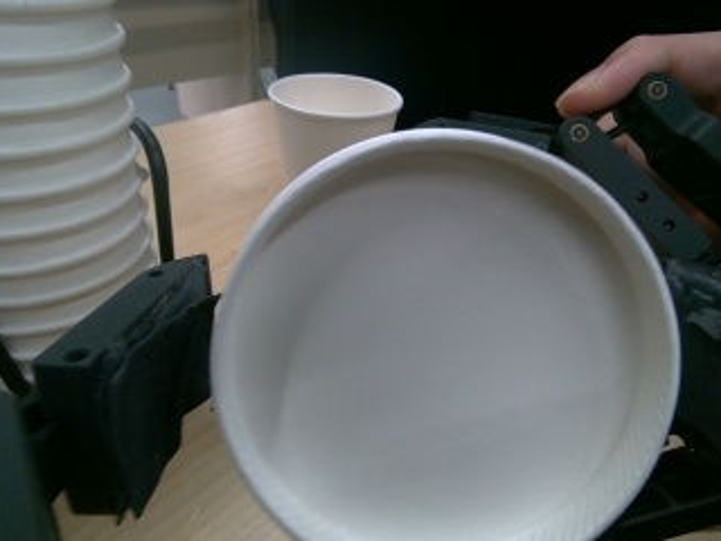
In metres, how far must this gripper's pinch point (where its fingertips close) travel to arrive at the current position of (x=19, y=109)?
0.132

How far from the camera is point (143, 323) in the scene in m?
0.076

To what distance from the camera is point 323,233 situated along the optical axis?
6.6 centimetres

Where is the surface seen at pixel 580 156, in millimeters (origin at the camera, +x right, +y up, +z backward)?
(57, 30, -125)

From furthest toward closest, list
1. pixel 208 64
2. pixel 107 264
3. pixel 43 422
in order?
pixel 208 64 → pixel 107 264 → pixel 43 422

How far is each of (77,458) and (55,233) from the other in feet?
0.428

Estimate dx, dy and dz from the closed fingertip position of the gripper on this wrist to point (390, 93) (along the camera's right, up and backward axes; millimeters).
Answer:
(8, 132, -230)

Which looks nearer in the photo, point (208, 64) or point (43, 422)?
point (43, 422)

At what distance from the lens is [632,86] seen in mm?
125

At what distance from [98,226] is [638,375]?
18.4 cm

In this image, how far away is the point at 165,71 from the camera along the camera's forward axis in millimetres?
1669

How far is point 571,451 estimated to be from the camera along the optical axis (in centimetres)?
7.1

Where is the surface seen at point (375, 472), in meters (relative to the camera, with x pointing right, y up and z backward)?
(0.002, -0.031, -0.074)

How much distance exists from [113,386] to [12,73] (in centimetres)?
12.5

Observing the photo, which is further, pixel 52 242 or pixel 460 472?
pixel 52 242

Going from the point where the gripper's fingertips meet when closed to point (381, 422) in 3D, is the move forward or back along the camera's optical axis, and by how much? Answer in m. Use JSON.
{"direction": "back", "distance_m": 0.040}

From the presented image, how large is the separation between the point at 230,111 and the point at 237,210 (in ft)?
0.796

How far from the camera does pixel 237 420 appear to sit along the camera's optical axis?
7.0 cm

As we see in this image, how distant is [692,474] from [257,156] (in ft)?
1.544

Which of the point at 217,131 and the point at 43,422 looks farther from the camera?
the point at 217,131

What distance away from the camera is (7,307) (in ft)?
0.590

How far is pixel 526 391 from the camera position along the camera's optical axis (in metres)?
0.071

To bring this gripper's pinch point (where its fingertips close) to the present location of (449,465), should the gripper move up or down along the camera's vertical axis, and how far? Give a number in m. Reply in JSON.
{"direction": "down", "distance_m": 0.022}

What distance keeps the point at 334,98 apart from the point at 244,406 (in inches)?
12.92

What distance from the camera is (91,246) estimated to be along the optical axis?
187mm

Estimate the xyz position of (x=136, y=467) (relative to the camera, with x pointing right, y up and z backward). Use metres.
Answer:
(-0.033, -0.029, -0.072)

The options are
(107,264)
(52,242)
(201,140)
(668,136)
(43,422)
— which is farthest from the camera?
(201,140)
